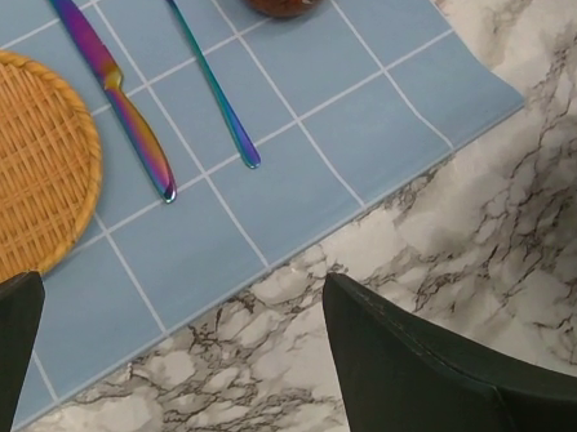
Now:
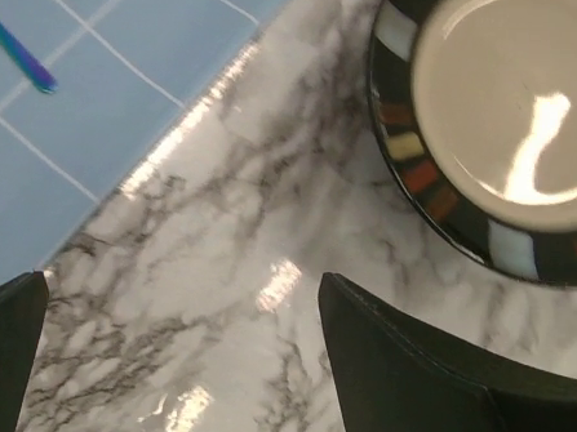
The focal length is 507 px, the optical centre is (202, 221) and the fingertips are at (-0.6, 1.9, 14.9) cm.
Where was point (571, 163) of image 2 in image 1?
out of view
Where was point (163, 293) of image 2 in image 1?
[302, 363]
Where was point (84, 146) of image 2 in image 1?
[269, 219]
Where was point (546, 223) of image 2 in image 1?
out of view
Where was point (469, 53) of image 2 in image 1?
out of view
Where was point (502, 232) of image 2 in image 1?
out of view
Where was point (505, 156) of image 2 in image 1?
out of view
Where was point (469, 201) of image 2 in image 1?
out of view
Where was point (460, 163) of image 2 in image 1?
out of view
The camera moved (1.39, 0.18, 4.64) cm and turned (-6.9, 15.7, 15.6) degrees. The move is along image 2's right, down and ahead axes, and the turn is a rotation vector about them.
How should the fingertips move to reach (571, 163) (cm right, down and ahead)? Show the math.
Same point in image 1: out of view, so can't triangulate
Estimated depth ≈ 28.5 cm
Right of the camera ≈ 21.0 cm
Down from the camera ≈ -3.3 cm
Offset = (right, down, depth) - fingertips = (21.0, -3.3, 28.5) - (-0.6, 1.9, 14.9) = (21.6, -5.2, 13.6) cm
Would the fingertips close on that exact spot? no
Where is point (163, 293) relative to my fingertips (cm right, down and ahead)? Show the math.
Same point in image 1: (302, 363)
Lens distortion: small
With the camera's turn undone = (302, 363) rotated by (6.9, -15.7, -15.6) degrees = (187, 285)
Parallax in x = 187 - 163 = 24 px
Pixels from centre = 187 - 202 = -15 px
Depth = (focal length × move right - pixels from centre × move ahead) / parallax = (507 × 1.39 - (-15) × 4.64) / 24 = (704.73 - (-69.6)) / 24 = 774.33 / 24 = 32.3 cm
Right of the camera = (x - centre x) × depth / focal length = (163 - 202) × 32.3 / 507 = -2.5 cm
Down from the camera = (y - centre y) × depth / focal length = (293 - 221) × 32.3 / 507 = 4.6 cm
Offset = (right, down, depth) - fingertips = (-2.5, 4.6, 32.3) - (-0.6, 1.9, 14.9) = (-1.9, 2.7, 17.4) cm
Would the fingertips close on that exact spot? no
